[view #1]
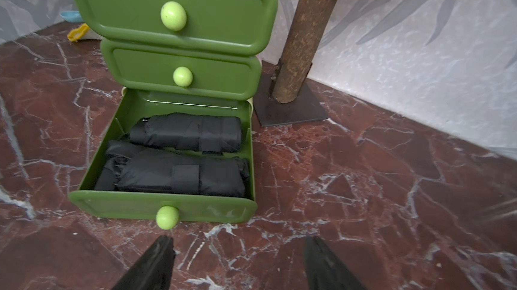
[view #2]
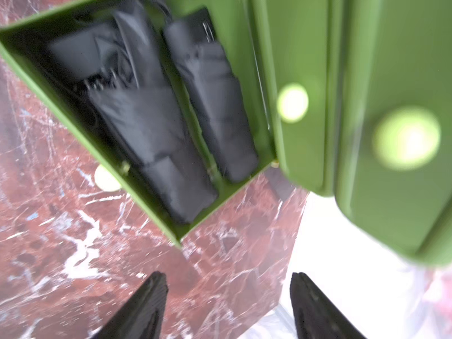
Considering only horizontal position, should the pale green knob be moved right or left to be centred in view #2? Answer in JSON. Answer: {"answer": "left"}
